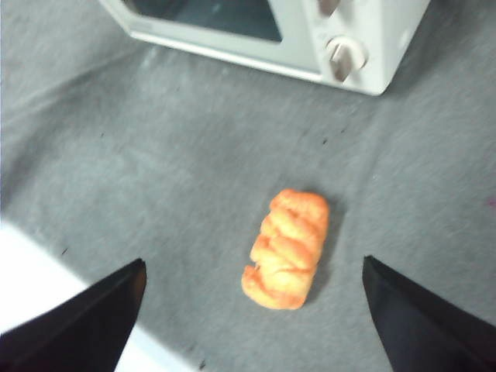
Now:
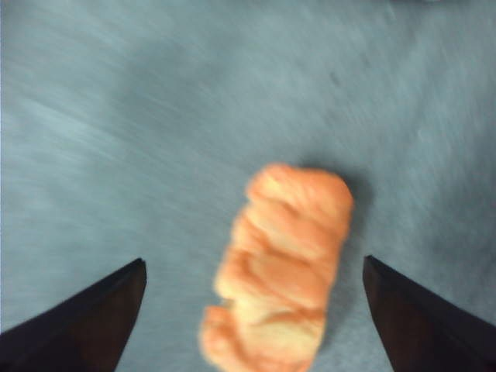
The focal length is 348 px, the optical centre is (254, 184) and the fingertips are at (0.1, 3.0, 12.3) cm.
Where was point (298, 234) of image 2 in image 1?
[296, 226]
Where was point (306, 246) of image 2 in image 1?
[300, 233]
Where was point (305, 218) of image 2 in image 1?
[300, 217]
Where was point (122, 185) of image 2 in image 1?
[194, 202]
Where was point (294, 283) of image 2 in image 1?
[293, 252]
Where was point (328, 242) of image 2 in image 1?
[313, 231]
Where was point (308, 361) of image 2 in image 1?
[301, 298]
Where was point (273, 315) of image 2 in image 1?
[281, 269]
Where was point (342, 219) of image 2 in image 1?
[321, 219]
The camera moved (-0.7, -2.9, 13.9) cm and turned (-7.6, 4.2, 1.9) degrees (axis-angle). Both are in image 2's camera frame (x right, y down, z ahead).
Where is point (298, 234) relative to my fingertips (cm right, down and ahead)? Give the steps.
In image 1: (296, 226)
Lens distortion: small
Corrected for the turn = (296, 226) rotated by (7.6, -4.2, -1.9) degrees = (271, 179)
Shift in y = 179 - 234 = -55 px
Pixels from centre = 179 - 184 = -5 px
Depth = (focal length · move down - pixels from centre · move ahead) / shift = (348 · (-2.9) - (-5) · 13.9) / (-55) = (-1009.2 - (-69.5)) / (-55) = -939.7 / (-55) = 17.1 cm
Right of the camera = (x - centre x) · depth / focal length = (298 - 254) · 17.1 / 348 = 2.2 cm
Down from the camera = (y - centre y) · depth / focal length = (234 - 184) · 17.1 / 348 = 2.5 cm
From the fingertips = (right, down, depth) - fingertips = (2.2, 2.5, 17.1) - (0.1, 3.0, 12.3) = (2.1, -0.5, 4.8) cm
Would closing now pinch that exact spot? no
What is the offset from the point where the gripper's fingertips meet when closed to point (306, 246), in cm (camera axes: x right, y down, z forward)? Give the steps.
In image 1: (300, 233)
Lens distortion: small
Corrected for the turn = (300, 233) rotated by (7.6, -4.2, -1.9) degrees = (275, 185)
Shift in y = 185 - 246 = -61 px
Pixels from centre = 185 - 184 = 1 px
Depth = (focal length · move down - pixels from centre · move ahead) / shift = (348 · (-2.9) - 1 · 13.9) / (-61) = (-1009.2 - 13.9) / (-61) = -1023.1 / (-61) = 16.8 cm
Right of the camera = (x - centre x) · depth / focal length = (306 - 254) · 16.8 / 348 = 2.5 cm
Down from the camera = (y - centre y) · depth / focal length = (246 - 184) · 16.8 / 348 = 3.0 cm
From the fingertips = (right, down, depth) - fingertips = (2.5, 3.0, 16.8) - (0.1, 3.0, 12.3) = (2.4, 0.0, 4.5) cm
Would closing now pinch that exact spot? no
